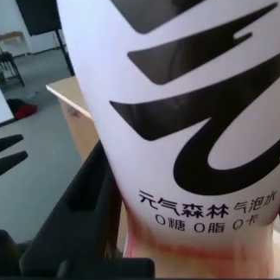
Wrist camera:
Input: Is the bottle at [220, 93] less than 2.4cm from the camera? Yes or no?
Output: no
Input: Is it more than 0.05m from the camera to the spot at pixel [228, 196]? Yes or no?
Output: yes
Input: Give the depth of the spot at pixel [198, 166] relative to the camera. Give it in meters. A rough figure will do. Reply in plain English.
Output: The distance from the camera to the spot at pixel [198, 166] is 0.07m.
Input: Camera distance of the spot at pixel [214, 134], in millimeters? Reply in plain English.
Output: The depth of the spot at pixel [214, 134] is 60mm.
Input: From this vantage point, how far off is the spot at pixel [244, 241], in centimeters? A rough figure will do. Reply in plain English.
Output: The distance from the camera to the spot at pixel [244, 241] is 8cm.
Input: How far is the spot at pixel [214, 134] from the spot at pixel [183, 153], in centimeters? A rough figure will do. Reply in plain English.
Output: Measured point to point, the spot at pixel [214, 134] and the spot at pixel [183, 153] are 1cm apart.
